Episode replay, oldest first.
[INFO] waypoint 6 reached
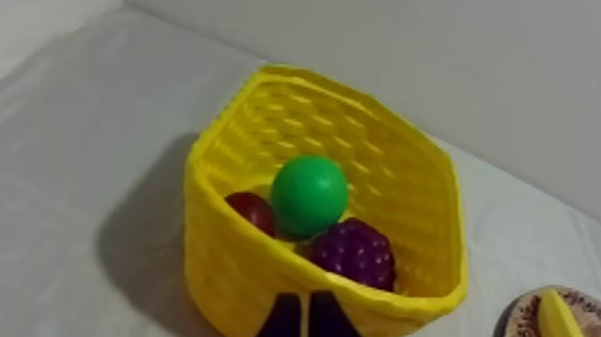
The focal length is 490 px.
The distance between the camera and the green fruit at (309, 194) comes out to 0.376 m.
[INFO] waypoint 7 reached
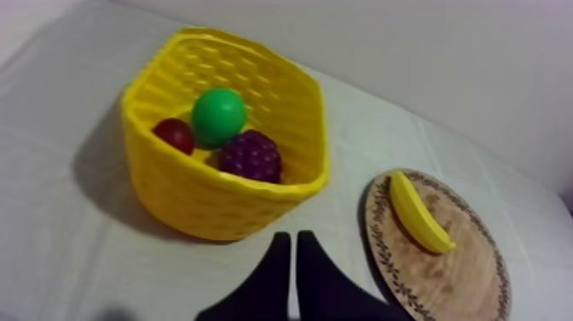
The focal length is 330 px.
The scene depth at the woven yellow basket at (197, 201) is 0.239 m.
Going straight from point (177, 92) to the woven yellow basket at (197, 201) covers 0.193 m.
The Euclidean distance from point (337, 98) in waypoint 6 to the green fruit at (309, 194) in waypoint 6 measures 0.102 m.
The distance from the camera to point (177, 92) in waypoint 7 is 0.380 m.
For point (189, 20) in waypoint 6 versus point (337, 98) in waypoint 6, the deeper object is point (189, 20) in waypoint 6.
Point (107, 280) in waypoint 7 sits 0.231 m from the camera.
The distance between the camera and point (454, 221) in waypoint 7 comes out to 0.436 m.
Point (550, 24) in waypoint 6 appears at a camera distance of 0.570 m.
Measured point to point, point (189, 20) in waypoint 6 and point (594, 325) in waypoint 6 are 0.659 m apart.
